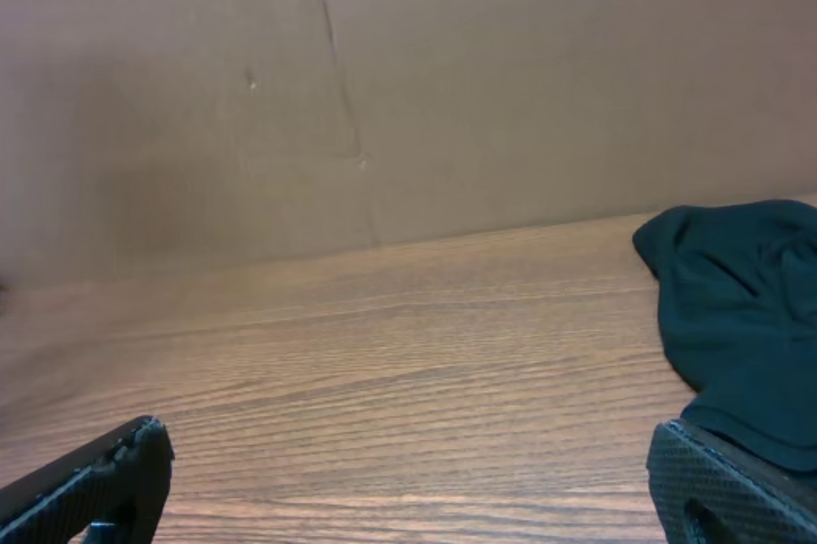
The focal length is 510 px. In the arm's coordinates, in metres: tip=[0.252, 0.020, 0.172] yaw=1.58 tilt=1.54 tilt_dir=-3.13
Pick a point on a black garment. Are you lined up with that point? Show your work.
Black garment: pixel (789, 298)
Spot straight below the gripper: below the image
Offset right in the image ≈ 0.261 m
Offset up in the image ≈ 0.263 m
Image right, in the arm's axes = (cos(yaw), sin(yaw)) = (cos(1.58), sin(1.58)) = (-0.009, 1.000)
Image up, in the arm's axes = (-sin(yaw), cos(yaw)) = (-1.000, -0.009)
Move = offset right · image right + offset up · image up = 0.261 · (-0.009, 1.000) + 0.263 · (-1.000, -0.009) = (-0.265, 0.259) m
Goal = tip + move = (0.252, 0.020) + (-0.265, 0.259) = (-0.013, 0.279) m
Length of the move = √((-0.265)² + 0.259²) = 0.371 m
Lined up (within 0.02 m)? 0.371 ≥ 0.02, so no
